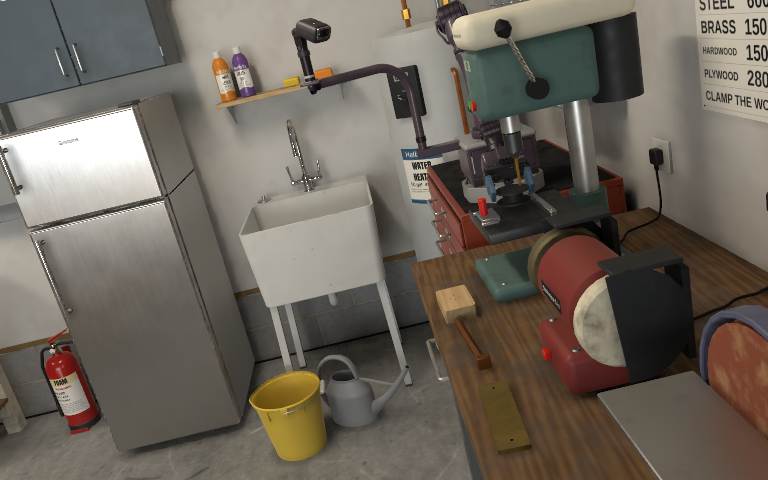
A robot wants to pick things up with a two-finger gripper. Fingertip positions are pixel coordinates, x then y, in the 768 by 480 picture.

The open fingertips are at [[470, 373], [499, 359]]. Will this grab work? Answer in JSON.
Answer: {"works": true}

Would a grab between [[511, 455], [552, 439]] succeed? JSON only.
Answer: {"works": false, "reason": "slips"}

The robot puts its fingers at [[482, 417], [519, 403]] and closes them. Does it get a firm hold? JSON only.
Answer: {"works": true}

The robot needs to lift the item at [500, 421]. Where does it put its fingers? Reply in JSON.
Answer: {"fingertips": [[481, 420], [524, 411]]}

